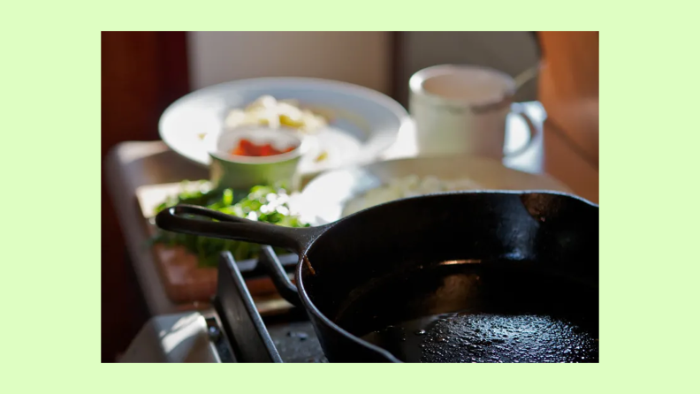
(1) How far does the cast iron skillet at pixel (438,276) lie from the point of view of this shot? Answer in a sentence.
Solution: From where the picture was taken, the cast iron skillet at pixel (438,276) is about 77.5 centimeters away.
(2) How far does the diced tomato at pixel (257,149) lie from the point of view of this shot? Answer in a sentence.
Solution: From where the picture was taken, the diced tomato at pixel (257,149) is about 104.3 centimeters away.
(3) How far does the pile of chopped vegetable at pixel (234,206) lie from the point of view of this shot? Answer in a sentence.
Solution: From where the picture was taken, the pile of chopped vegetable at pixel (234,206) is about 94.5 centimeters away.
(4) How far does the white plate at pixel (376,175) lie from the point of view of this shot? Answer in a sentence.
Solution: From where the picture was taken, the white plate at pixel (376,175) is about 101.4 centimeters away.
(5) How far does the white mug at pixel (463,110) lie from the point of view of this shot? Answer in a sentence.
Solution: From where the picture was taken, the white mug at pixel (463,110) is about 104.3 centimeters away.
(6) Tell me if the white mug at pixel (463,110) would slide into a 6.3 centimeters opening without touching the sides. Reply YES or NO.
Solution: NO.
